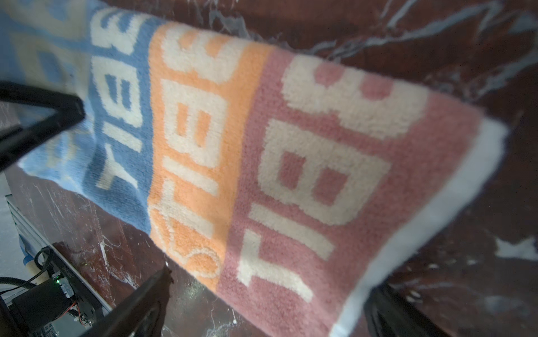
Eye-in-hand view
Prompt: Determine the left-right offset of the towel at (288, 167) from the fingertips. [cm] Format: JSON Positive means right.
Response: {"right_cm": 1.3}

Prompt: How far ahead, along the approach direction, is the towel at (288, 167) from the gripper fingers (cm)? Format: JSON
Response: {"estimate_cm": 1.1}

